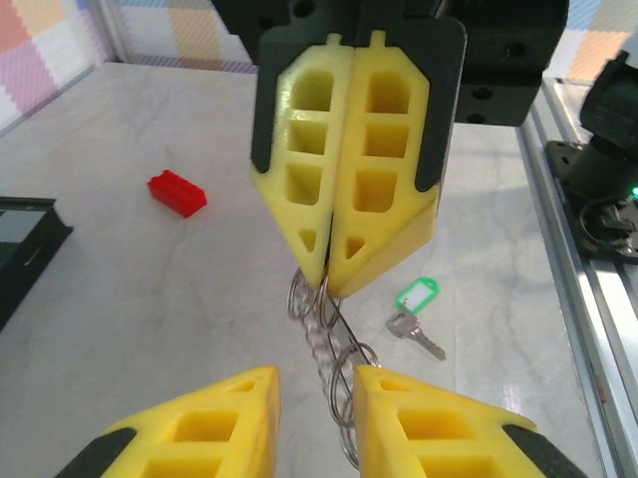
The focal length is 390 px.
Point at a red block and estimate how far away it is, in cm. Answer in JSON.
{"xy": [171, 189], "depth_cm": 42.7}
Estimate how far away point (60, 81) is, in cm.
65.3
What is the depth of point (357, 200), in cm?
10.3
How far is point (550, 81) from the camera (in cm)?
63.8
